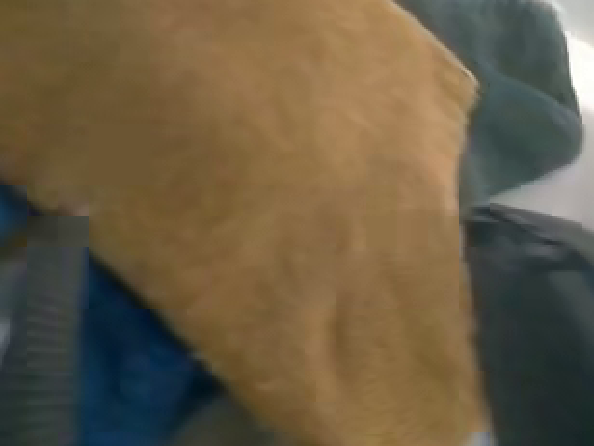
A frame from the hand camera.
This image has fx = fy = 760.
The mustard sock seen at (118,97) is at a depth of 113 millimeters.
Pixel (251,362) is at a depth of 116 millimeters.
Pixel (498,151) is at a depth of 234 millimeters.
Pixel (463,107) is at a depth of 171 millimeters.
Pixel (290,111) is at a depth of 126 millimeters.
